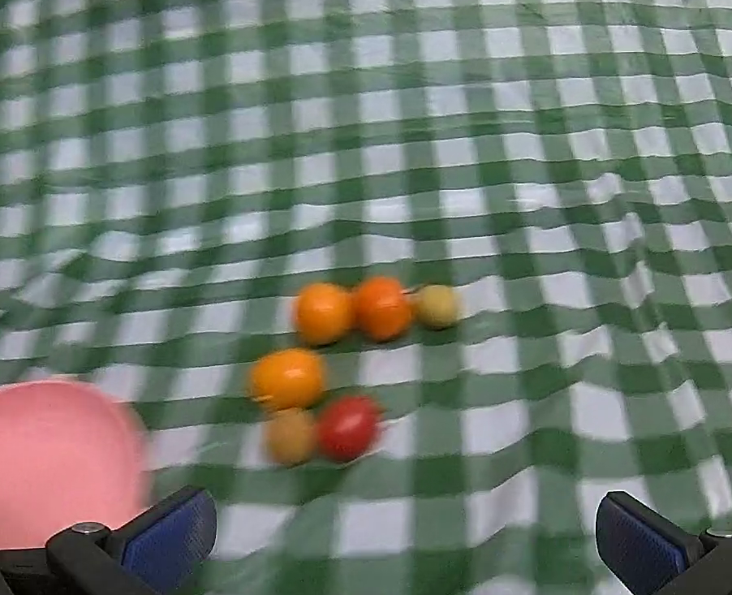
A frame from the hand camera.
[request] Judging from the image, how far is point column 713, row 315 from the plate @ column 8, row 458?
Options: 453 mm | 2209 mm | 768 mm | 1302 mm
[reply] 453 mm
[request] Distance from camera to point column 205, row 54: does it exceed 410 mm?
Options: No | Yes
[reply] Yes
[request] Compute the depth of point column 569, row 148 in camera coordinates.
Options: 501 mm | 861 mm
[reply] 501 mm
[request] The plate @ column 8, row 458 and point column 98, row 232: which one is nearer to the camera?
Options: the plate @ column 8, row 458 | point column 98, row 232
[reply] the plate @ column 8, row 458
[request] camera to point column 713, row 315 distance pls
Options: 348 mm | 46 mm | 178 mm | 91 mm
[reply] 348 mm
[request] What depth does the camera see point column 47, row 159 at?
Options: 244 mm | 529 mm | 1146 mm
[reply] 529 mm
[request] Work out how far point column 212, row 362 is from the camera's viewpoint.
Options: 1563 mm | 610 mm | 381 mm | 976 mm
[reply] 381 mm
